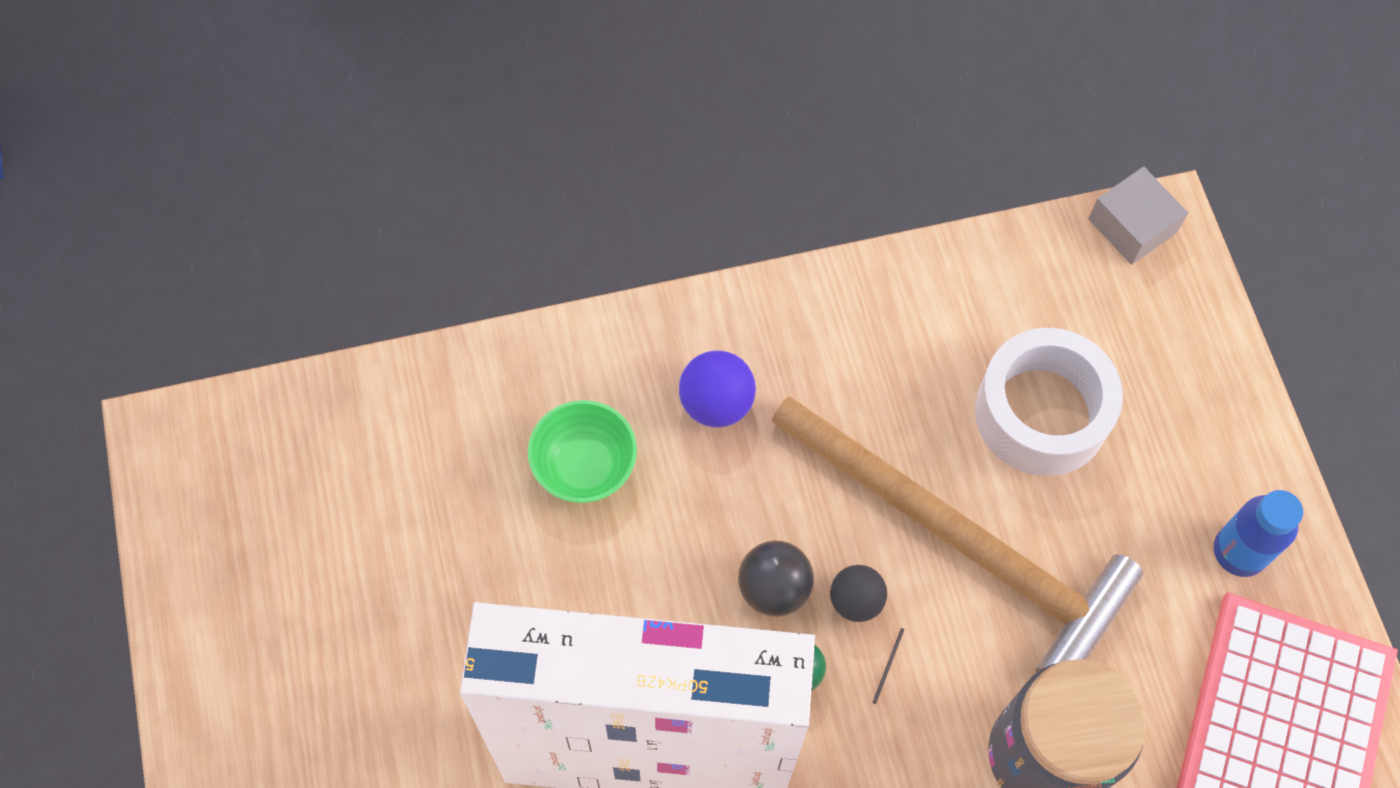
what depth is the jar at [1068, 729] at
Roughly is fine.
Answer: Depth: 4 ft.
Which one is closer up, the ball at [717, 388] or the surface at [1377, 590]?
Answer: The ball at [717, 388] is nearer.
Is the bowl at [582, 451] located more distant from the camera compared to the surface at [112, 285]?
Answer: no
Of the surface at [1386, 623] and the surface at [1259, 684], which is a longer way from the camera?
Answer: That would be the surface at [1386, 623].
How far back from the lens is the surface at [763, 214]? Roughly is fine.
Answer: The surface at [763, 214] sits about 8 ft away.
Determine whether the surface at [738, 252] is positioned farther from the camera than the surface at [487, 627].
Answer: yes
